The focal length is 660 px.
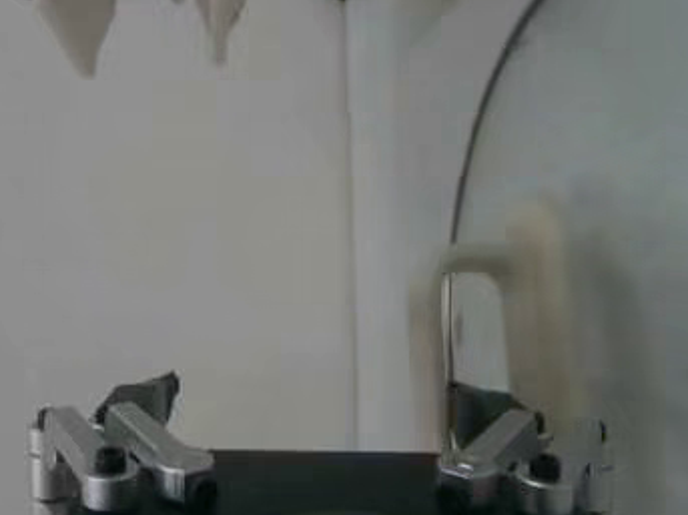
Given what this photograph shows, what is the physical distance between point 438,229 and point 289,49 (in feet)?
0.927

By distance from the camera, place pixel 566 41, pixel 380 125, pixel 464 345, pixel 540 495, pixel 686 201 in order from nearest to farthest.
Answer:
pixel 540 495, pixel 686 201, pixel 566 41, pixel 464 345, pixel 380 125

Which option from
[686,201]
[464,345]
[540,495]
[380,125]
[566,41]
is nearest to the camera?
[540,495]

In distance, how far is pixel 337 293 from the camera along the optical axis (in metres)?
0.589

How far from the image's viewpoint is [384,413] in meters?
0.505

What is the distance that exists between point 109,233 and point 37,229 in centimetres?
6.1

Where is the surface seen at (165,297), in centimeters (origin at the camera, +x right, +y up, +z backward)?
(-15.6, -3.5, -56.2)

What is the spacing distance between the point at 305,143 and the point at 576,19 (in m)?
0.365

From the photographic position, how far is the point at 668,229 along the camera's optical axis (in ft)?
0.666

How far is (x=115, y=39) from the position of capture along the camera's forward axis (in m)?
0.555

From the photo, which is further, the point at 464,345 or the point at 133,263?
the point at 133,263

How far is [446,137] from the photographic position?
1.198 feet

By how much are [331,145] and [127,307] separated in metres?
0.229

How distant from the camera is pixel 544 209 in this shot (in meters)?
0.212

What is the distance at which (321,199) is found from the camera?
587 mm

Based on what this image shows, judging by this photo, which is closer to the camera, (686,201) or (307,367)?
(686,201)

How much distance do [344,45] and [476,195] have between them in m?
0.311

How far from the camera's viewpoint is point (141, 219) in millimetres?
559

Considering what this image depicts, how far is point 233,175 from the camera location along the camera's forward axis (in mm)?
574

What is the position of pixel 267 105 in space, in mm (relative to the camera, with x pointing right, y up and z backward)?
(-69, 136, -579)

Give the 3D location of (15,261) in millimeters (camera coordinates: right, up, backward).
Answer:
(-282, -4, -539)

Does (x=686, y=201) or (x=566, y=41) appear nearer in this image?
(x=686, y=201)
